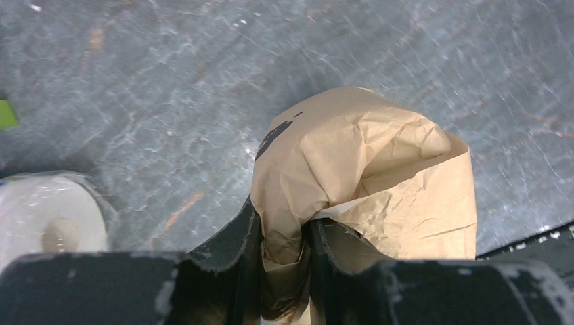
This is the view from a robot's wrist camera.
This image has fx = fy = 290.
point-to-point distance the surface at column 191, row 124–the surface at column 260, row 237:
202 millimetres
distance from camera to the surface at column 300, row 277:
104 millimetres
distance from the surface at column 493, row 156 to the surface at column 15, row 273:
323 millimetres
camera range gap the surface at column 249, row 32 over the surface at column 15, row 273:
224 millimetres
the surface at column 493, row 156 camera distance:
270 millimetres
